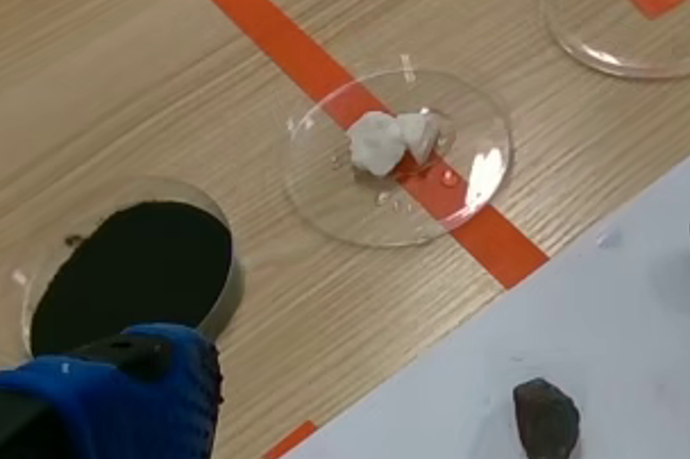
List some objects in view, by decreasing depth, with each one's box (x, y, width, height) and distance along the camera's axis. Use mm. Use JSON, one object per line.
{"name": "clear petri dish", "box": [286, 66, 227, 182], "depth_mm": 346}
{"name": "white stone", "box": [397, 114, 43, 52], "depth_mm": 339}
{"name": "white stone", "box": [347, 111, 59, 66], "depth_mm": 338}
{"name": "petri dish with black powder", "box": [18, 180, 225, 177], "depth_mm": 338}

